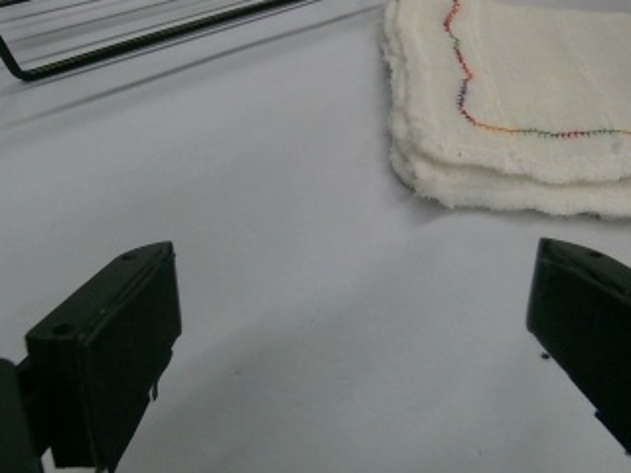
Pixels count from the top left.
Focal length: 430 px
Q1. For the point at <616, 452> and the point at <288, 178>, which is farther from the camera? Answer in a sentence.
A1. That would be the point at <288, 178>.

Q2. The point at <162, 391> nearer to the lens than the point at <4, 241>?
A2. Yes

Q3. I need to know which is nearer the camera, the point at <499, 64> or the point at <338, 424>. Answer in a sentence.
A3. I'd say the point at <338, 424>.

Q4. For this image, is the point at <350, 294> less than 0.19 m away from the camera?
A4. Yes

